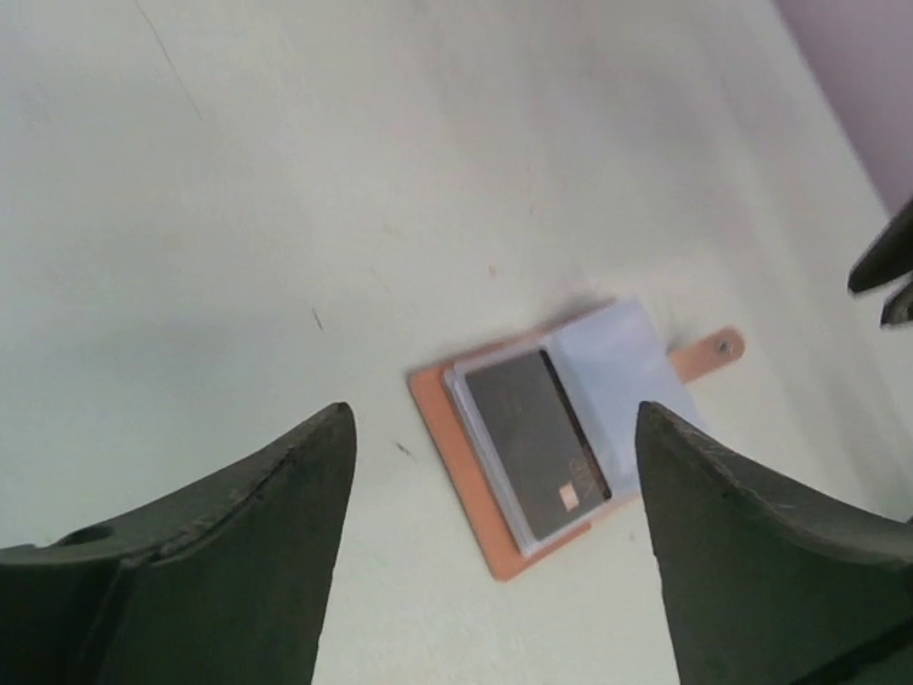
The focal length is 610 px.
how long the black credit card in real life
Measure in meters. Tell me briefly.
around 0.085 meters

